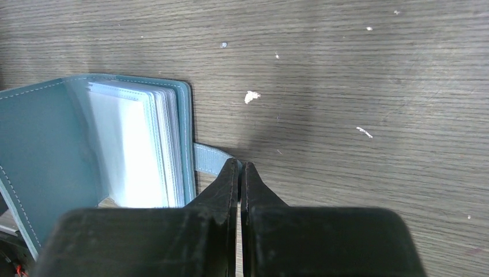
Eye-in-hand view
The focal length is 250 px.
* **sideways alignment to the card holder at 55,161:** 11.3 cm left
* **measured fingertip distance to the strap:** 2.9 cm
